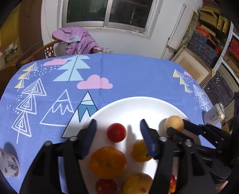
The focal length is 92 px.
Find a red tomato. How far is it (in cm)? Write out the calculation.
Pixel: (116, 132)
Edges: (106, 132), (126, 132)
Size in the image = 126 - 106 = 20 px
Actual size ≈ 2.8 cm
Distance from the camera = focal length * actual size / size in the image = 92 * 2.8 / 20 = 12.9 cm
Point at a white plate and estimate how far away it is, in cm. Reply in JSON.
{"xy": [134, 107], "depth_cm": 16.4}
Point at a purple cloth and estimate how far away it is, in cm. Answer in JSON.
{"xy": [74, 40], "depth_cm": 59.2}
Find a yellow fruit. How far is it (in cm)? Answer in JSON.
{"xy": [139, 150], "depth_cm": 10.6}
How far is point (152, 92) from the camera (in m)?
0.24
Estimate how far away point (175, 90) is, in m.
0.27
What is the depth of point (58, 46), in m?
0.77
